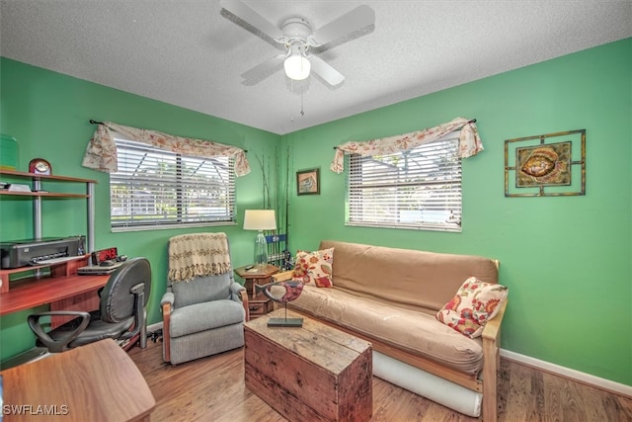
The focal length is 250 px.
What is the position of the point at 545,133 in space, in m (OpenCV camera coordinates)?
(1.83, -0.61, 2.02)

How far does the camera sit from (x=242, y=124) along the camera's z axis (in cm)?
351

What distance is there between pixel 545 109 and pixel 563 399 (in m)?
2.14

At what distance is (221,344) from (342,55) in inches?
104

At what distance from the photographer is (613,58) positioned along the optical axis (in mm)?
1799

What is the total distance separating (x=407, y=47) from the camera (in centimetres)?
186

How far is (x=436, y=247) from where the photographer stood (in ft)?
8.40

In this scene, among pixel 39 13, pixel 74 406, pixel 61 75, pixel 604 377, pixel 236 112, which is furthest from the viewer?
pixel 236 112

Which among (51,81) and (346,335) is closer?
(346,335)

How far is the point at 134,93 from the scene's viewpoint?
8.48 ft

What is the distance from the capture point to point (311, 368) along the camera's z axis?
1.46m

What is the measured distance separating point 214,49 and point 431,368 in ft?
8.99

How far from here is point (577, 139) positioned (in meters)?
1.91

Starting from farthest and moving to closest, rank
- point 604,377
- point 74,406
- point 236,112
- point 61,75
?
point 236,112, point 61,75, point 604,377, point 74,406

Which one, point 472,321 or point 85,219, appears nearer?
point 472,321

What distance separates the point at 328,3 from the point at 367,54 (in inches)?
23.1

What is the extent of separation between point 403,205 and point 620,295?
5.60 ft

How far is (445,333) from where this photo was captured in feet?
5.75

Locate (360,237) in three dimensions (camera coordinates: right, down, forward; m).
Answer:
(0.56, 0.33, 3.13)

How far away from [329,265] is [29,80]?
3.11 m

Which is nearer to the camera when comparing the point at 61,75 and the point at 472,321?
the point at 472,321

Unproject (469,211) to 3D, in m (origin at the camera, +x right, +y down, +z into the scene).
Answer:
(1.45, 0.00, 2.39)

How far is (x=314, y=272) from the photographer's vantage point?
9.41 ft
